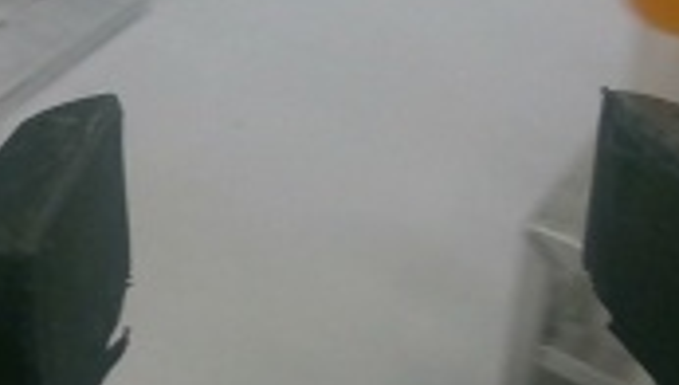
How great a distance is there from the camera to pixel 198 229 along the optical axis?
250 mm

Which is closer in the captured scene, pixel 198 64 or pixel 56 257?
pixel 56 257

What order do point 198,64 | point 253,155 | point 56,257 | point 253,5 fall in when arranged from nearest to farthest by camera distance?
point 56,257, point 253,155, point 198,64, point 253,5

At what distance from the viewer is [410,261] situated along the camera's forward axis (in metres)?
0.24

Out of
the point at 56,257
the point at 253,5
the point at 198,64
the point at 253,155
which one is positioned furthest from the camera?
the point at 253,5

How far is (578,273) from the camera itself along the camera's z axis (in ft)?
0.48

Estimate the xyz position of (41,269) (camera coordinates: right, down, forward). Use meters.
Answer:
(-0.025, 0.006, 0.071)

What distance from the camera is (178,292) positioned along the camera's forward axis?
234mm

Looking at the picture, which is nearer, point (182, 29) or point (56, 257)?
point (56, 257)

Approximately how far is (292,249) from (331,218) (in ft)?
0.05

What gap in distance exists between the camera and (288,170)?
0.872ft

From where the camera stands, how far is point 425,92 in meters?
0.29

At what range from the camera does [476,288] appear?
23.2 centimetres

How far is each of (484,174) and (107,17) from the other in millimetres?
159

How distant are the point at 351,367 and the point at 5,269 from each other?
0.15m

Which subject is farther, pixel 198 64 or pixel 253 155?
pixel 198 64

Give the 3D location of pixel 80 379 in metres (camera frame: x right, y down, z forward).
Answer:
(-0.025, 0.018, 0.082)

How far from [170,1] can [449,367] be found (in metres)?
0.20

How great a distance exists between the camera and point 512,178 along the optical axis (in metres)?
0.26

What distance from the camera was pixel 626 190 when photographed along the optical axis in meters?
0.09

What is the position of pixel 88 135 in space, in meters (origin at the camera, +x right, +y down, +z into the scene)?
(-0.027, -0.006, 0.089)

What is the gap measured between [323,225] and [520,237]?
0.183 ft

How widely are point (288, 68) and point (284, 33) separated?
22mm
